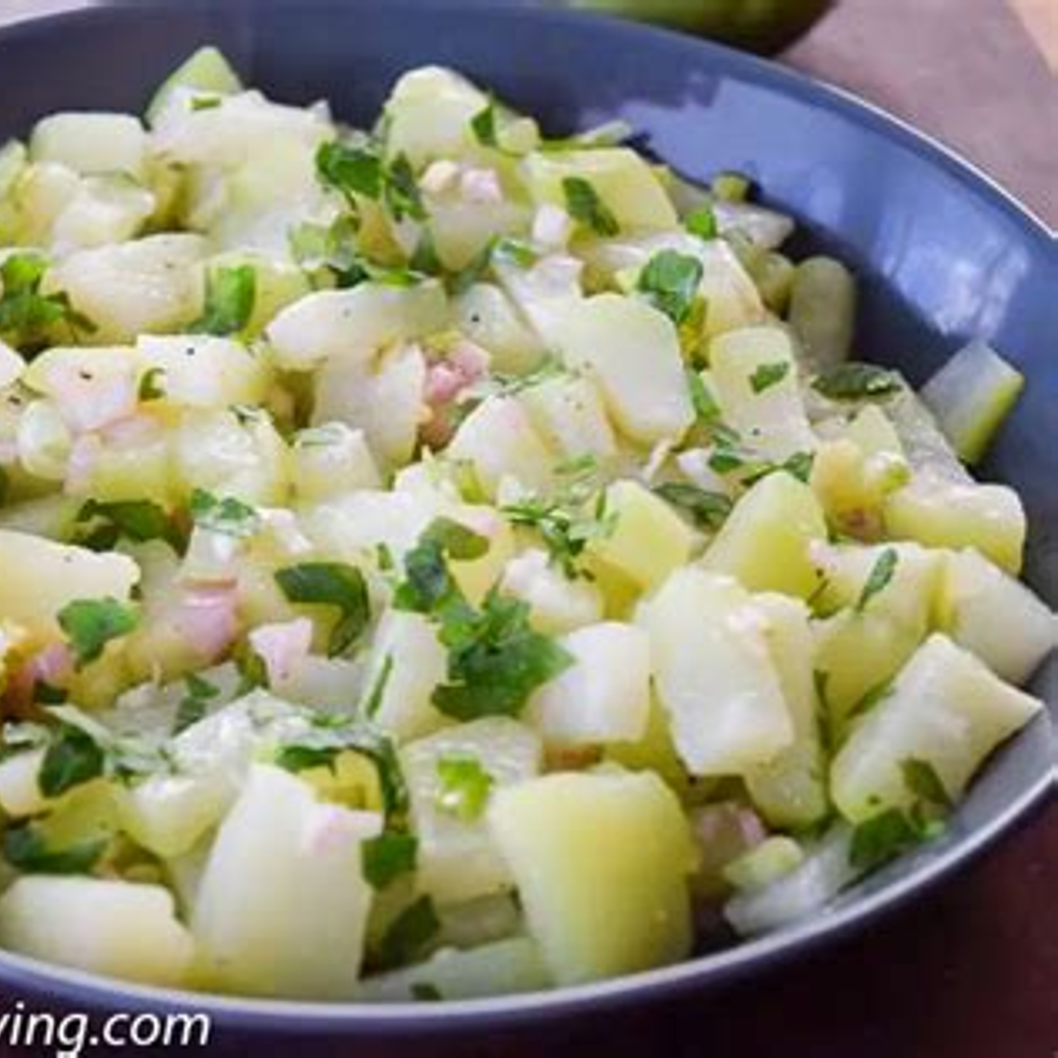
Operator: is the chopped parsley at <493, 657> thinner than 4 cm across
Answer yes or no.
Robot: Yes
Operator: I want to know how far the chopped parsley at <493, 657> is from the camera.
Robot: ~475 mm
